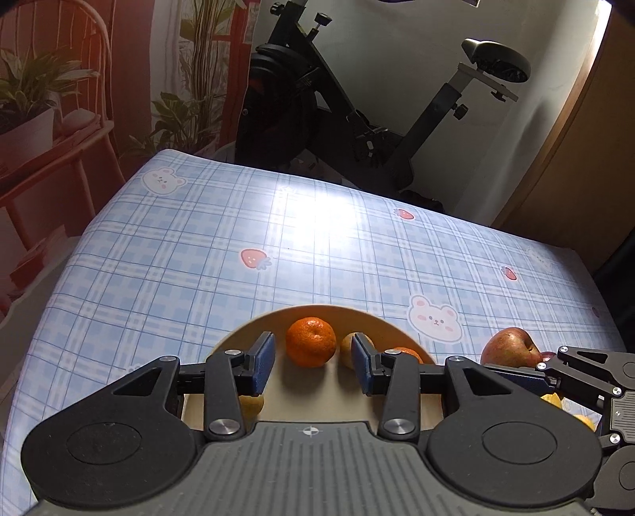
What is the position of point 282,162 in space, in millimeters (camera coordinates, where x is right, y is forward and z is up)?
(-114, 1091, 416)

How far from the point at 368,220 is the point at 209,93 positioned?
686mm

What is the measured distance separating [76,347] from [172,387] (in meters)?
0.18

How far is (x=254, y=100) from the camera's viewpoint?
3.082ft

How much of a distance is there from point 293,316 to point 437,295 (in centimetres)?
17.0

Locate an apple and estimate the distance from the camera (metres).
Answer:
[509,347], 0.208 metres

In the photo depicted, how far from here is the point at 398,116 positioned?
1.07 metres

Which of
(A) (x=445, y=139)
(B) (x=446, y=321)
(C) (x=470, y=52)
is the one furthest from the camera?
(A) (x=445, y=139)

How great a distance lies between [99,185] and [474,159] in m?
1.30

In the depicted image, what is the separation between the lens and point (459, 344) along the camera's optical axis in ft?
0.87

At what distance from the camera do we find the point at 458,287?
31.8 centimetres

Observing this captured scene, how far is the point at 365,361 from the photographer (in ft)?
0.36

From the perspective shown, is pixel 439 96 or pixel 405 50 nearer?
pixel 439 96

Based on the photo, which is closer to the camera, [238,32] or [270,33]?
[238,32]

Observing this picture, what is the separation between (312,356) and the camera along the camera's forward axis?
20.1cm

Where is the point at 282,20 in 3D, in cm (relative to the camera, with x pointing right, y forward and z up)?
(-9.9, 71.9, 82.5)

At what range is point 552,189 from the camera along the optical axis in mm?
463

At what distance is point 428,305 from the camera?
288mm
